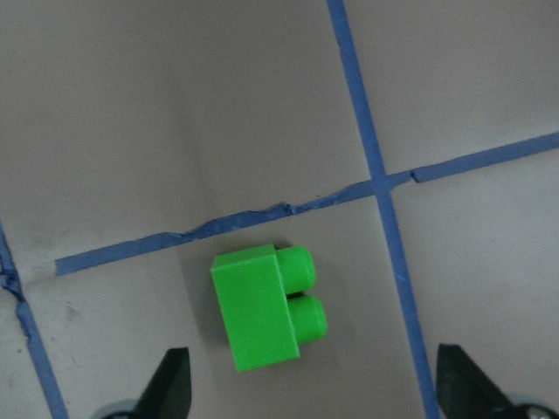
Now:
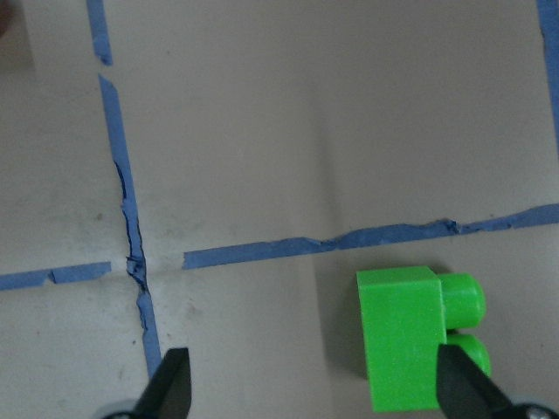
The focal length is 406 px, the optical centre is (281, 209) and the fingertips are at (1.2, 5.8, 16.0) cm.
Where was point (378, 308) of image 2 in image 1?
[229, 285]
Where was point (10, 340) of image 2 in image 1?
out of view
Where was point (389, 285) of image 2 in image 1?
[235, 264]
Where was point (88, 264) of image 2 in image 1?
out of view
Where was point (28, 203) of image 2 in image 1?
out of view
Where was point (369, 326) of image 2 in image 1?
[223, 300]
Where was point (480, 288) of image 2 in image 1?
[310, 257]
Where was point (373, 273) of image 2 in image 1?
[228, 256]
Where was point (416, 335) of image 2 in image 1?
[262, 302]
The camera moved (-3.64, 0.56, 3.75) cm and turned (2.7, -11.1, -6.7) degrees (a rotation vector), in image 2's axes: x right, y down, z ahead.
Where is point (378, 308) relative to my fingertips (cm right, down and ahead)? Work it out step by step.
Match in image 1: (229, 285)
Lens distortion: small
With the camera's turn undone = (229, 285) rotated by (-2.7, 11.1, 6.7) degrees = (298, 302)
Parallax in x = 298 - 378 = -80 px
Pixels from centre = 298 - 281 = 17 px
Depth = (focal length * move right - pixels from centre * move ahead) / parallax = (406 * (-3.64) - 17 * 3.75) / (-80) = (-1477.84 - 63.75) / (-80) = -1541.59 / (-80) = 19.3 cm
Right of the camera = (x - centre x) * depth / focal length = (378 - 281) * 19.3 / 406 = 4.6 cm
Down from the camera = (y - centre y) * depth / focal length = (308 - 209) * 19.3 / 406 = 4.7 cm
From the fingertips = (right, down, depth) - fingertips = (4.6, 4.7, 19.3) - (1.2, 5.8, 16.0) = (3.4, -1.1, 3.3) cm
Between the fingers? no
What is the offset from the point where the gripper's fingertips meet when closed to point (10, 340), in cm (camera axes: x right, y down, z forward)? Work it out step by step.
Match in image 1: out of view, so can't triangulate
Depth: about 25.8 cm
Right of the camera = (x - centre x) * depth / focal length = (10 - 281) * 25.8 / 406 = -17.2 cm
Down from the camera = (y - centre y) * depth / focal length = (340 - 209) * 25.8 / 406 = 8.3 cm
From the fingertips = (right, down, depth) - fingertips = (-17.2, 8.3, 25.8) - (1.2, 5.8, 16.0) = (-18.4, 2.5, 9.8) cm
Between the fingers? no
